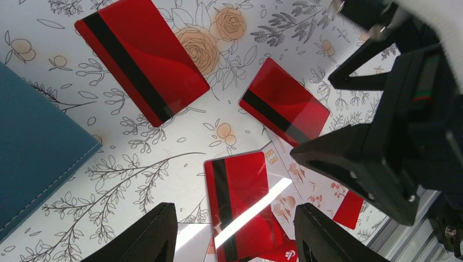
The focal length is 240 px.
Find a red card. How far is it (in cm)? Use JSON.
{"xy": [126, 32], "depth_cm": 16.4}
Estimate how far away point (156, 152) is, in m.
0.17
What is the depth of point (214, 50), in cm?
19.0
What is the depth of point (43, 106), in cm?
13.3
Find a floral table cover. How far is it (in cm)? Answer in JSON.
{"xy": [143, 172], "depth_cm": 17.0}
